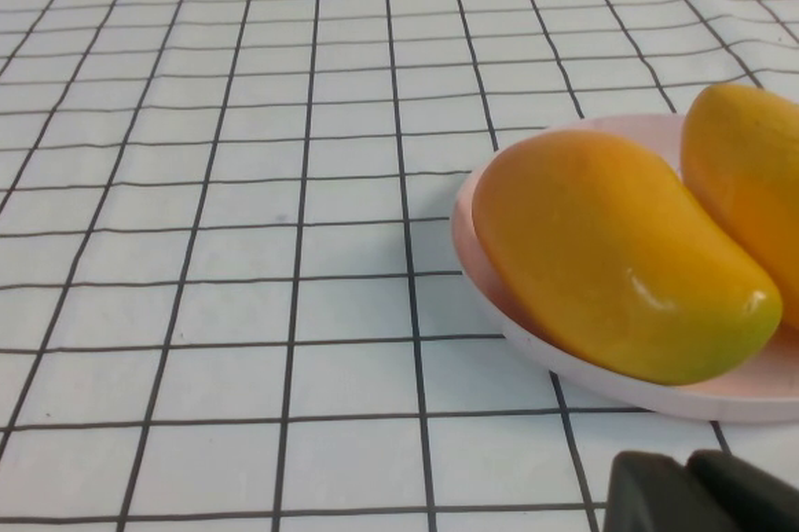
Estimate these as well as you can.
(1) Which way must the pink plate at pixel <758, 392> move to reach the mango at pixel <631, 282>, left or right?
Solution: Left.
(2) In the image, should the pink plate at pixel <758, 392> move up or down to reach the mango?
Solution: Up.
(3) At a 11 cm opening, is the mango narrow enough for the gripper fingers? Yes or no?
Solution: Yes.
